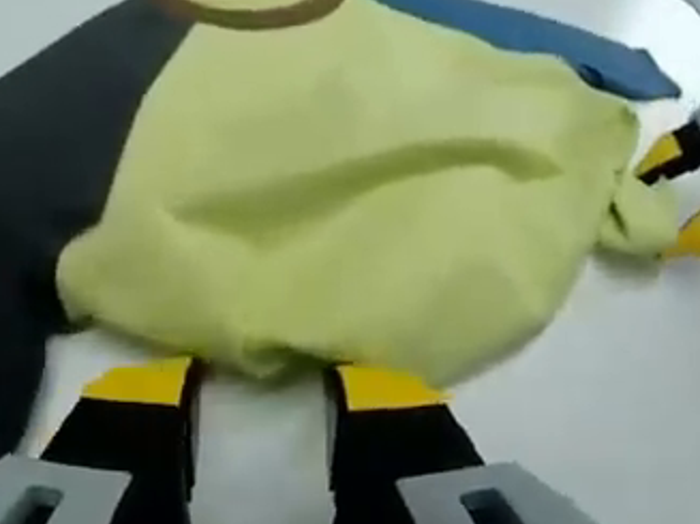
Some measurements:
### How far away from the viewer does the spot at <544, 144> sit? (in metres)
Depth: 0.204 m.

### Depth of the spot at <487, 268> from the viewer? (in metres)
Its depth is about 0.149 m.

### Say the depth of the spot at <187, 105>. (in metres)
About 0.175 m.

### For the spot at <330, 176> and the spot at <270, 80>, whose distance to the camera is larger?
Farther: the spot at <270, 80>

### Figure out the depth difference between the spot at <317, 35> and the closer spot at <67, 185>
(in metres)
Something like 0.091 m.

